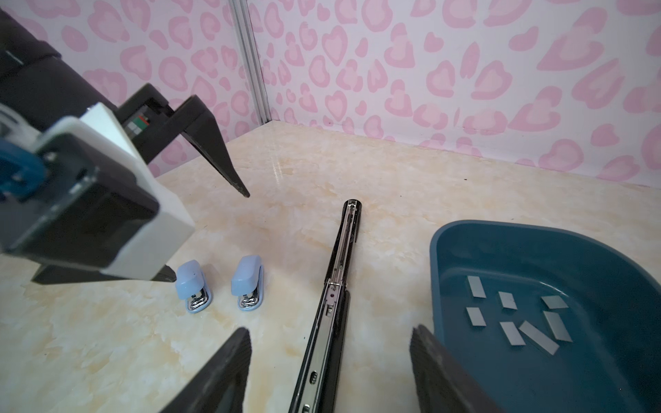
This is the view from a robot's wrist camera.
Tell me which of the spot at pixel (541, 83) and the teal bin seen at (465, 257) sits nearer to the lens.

teal bin seen at (465, 257)

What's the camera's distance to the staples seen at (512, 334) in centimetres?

21.4

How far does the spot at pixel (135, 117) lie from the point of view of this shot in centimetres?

13.5

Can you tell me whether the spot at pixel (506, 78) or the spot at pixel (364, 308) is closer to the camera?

spot at pixel (364, 308)

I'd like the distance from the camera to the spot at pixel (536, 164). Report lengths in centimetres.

45.6

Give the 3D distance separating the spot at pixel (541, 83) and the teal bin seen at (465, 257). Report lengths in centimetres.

35.6

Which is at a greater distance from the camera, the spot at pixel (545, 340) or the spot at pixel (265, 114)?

spot at pixel (265, 114)

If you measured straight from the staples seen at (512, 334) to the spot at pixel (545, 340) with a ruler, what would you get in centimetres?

2.6

